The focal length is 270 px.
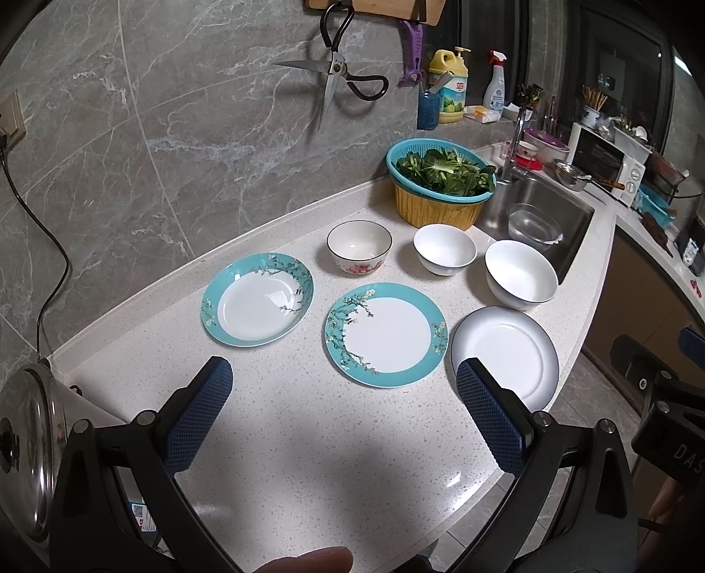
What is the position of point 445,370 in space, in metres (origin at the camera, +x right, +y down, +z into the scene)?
(0.158, 0.126, 0.400)

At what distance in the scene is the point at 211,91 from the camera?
30.4cm

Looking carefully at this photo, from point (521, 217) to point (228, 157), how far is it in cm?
92.9

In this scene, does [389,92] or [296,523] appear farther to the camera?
[389,92]

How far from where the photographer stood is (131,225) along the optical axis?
1.189ft

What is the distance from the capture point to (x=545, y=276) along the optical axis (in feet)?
1.49

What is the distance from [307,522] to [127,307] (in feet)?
1.67

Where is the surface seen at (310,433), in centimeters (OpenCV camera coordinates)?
(-4.6, 19.6, 34.0)

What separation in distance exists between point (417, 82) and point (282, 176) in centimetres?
37.2

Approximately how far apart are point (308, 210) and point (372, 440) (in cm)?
44.8

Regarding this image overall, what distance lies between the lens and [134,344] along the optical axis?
17.58 inches

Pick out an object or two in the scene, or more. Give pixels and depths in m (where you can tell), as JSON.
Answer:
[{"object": "large white bowl", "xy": [520, 272], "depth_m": 0.504}, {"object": "small teal floral plate", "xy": [257, 298], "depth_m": 0.511}, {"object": "small white bowl", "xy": [444, 248], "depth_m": 0.545}, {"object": "steel pot lid", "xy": [26, 449]}, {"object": "larger teal floral plate", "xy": [386, 333], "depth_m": 0.442}, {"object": "grey-rimmed white plate", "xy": [505, 354], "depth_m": 0.397}]

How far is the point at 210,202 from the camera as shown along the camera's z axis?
43.4 cm

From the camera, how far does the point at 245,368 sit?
0.41 meters

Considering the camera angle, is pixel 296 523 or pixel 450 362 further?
pixel 450 362

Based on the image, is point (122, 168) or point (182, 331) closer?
point (122, 168)

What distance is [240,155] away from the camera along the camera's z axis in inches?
16.14

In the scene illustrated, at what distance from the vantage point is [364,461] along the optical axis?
31.5cm
